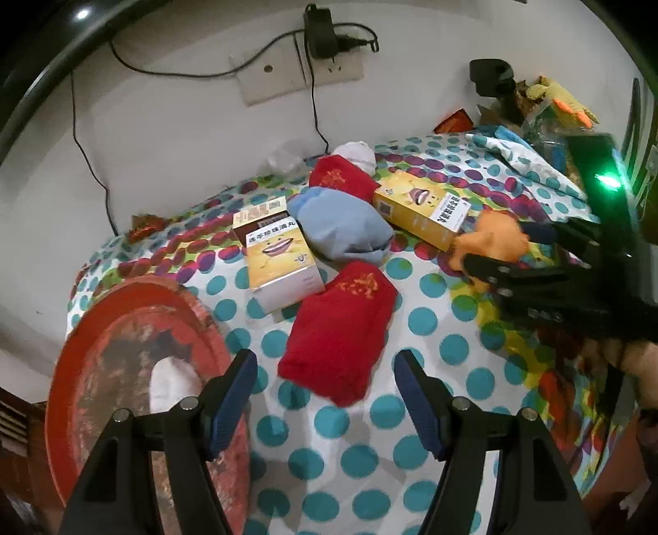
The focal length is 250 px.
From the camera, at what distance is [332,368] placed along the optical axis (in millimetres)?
132

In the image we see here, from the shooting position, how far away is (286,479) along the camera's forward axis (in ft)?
0.430

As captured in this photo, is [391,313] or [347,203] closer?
[391,313]

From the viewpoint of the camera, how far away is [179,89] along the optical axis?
8.15 inches

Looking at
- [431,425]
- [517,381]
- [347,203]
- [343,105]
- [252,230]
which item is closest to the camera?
[431,425]

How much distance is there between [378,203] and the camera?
0.227 m

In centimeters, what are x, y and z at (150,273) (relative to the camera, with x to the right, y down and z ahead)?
(-22.8, -1.4, 27.4)

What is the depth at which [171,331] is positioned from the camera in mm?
216

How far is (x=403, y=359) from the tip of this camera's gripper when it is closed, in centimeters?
4.4

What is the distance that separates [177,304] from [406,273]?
21.4cm

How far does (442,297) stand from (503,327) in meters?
0.059

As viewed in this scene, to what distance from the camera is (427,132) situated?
0.357 m

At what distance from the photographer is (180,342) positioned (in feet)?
0.676

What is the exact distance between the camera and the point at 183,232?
0.304m

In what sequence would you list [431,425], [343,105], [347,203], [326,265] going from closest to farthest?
[431,425] → [347,203] → [326,265] → [343,105]

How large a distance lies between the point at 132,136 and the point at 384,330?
388mm

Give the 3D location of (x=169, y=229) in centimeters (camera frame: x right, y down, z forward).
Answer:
(-23.0, -8.0, 31.8)

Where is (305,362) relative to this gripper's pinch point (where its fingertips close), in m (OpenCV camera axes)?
(-0.010, 0.007, 0.001)

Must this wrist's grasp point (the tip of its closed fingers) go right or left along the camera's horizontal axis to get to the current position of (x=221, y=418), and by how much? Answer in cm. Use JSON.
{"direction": "left", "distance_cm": 3.4}

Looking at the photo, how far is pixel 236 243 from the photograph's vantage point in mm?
269

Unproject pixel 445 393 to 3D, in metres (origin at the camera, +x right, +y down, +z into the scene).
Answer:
(0.043, 0.039, 0.076)

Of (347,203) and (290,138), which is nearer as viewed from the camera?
(347,203)

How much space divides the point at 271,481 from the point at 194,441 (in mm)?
116

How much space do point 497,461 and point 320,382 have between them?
5.47 inches

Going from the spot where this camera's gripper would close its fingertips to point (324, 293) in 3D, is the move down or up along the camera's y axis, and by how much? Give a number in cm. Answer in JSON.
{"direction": "up", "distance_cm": 2.9}

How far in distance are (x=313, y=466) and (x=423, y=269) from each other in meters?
0.179
